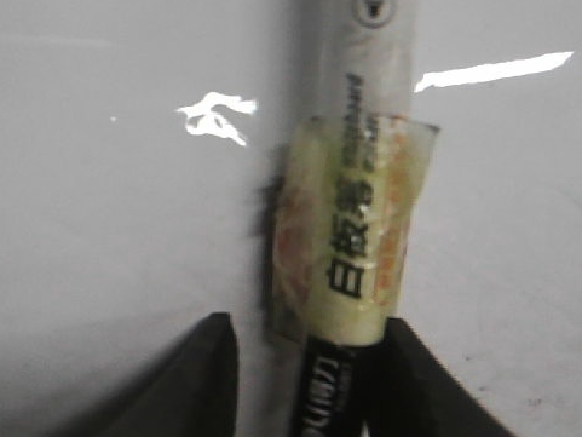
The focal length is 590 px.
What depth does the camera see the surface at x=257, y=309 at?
~0.121 metres
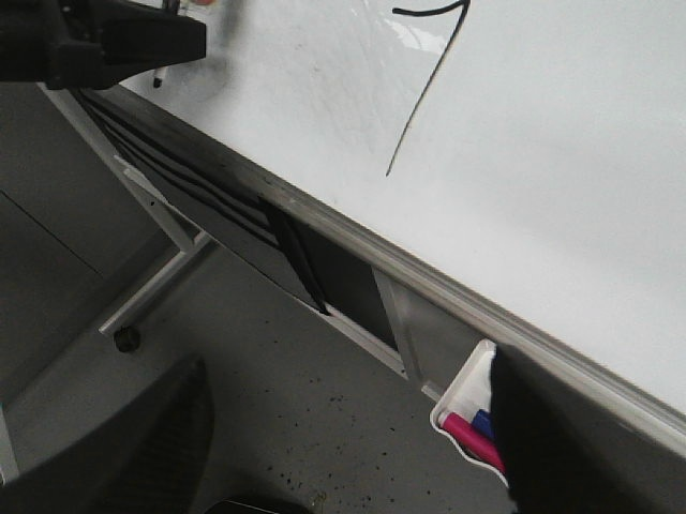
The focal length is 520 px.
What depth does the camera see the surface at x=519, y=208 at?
~0.264 metres
